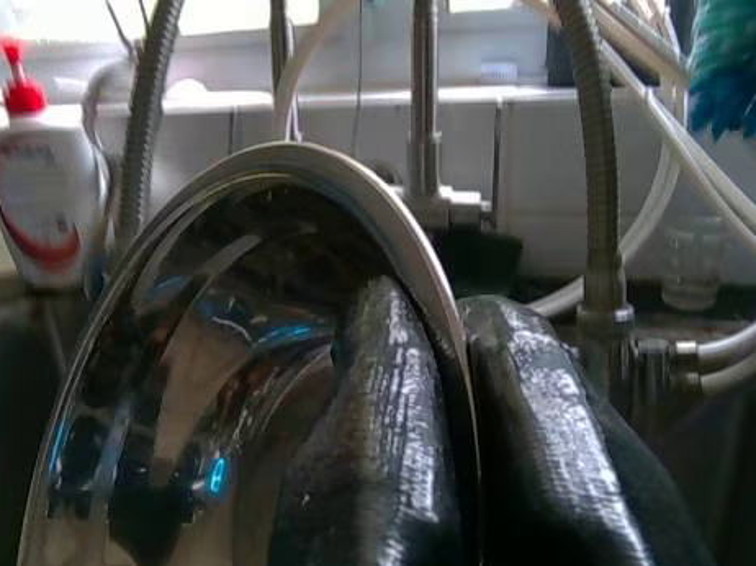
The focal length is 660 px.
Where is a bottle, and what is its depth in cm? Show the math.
Pixel: (43, 169)
Edge pixels: (1, 40), (78, 284)
Apparent size = √((78 - 1)² + (284 - 40)²) = 256 px
Real size ≈ 19.7 cm
Distance from the camera = focal length × real size / apparent size = 660 × 19.7 / 256 = 50.8 cm
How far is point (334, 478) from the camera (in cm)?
5.8
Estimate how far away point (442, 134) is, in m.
0.42
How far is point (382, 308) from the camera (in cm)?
8.1
